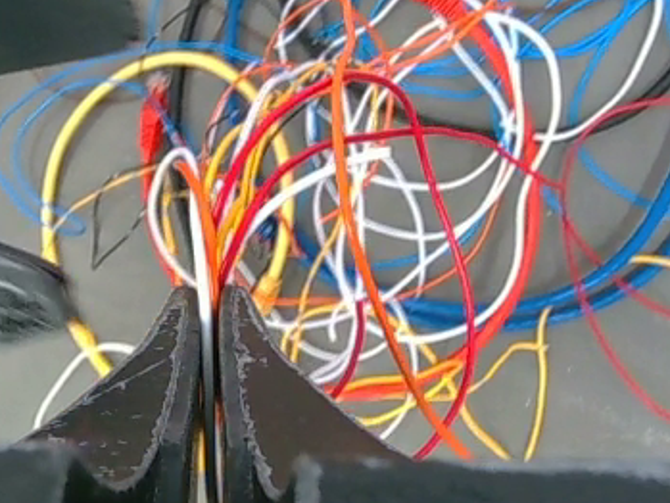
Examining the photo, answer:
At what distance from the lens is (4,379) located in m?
0.421

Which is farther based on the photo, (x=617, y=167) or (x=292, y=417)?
(x=617, y=167)

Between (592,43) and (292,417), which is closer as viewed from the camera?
(292,417)

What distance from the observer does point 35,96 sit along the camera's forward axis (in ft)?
1.414

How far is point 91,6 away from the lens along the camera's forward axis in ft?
0.577

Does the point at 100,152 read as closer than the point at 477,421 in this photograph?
No

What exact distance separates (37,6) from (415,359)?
26.0cm

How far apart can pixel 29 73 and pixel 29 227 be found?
0.095m

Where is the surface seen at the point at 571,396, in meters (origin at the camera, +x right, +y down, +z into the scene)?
(0.108, 0.066, 0.370)

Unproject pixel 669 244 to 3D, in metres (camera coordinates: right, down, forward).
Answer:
(0.150, -0.004, 0.363)

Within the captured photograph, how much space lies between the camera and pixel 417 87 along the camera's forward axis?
389 mm

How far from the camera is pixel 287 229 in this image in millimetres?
385

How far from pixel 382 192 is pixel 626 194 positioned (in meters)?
0.113

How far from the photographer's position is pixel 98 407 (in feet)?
0.280

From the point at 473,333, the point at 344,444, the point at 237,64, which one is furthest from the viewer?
the point at 237,64

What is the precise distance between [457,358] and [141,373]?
0.285 m

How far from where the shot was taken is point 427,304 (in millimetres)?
379

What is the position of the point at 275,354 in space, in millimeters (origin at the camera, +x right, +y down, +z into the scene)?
(-9, 14, 106)

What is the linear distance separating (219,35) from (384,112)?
0.345 feet

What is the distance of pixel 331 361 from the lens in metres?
0.384

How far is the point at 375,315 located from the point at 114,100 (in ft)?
0.637

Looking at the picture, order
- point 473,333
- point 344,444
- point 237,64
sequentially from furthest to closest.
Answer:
point 237,64 → point 473,333 → point 344,444

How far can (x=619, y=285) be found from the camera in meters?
0.367
